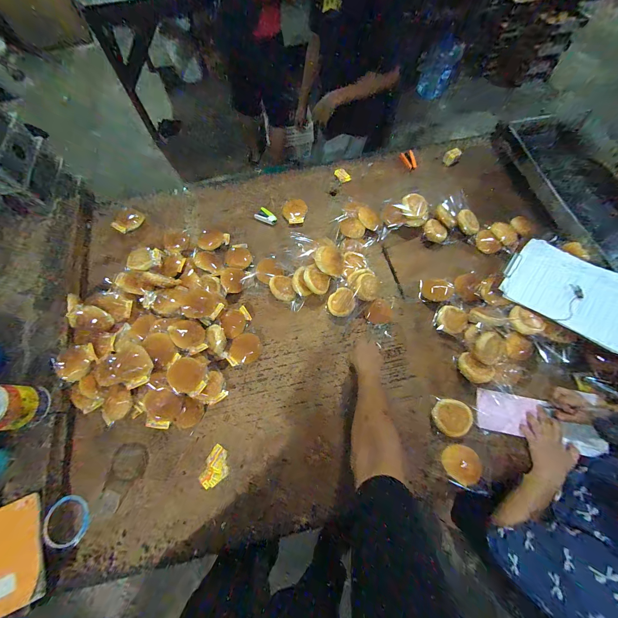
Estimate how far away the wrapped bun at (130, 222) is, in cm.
99.6
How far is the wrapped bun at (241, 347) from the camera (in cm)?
81.1
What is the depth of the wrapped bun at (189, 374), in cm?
73.4
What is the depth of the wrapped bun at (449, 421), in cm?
71.2
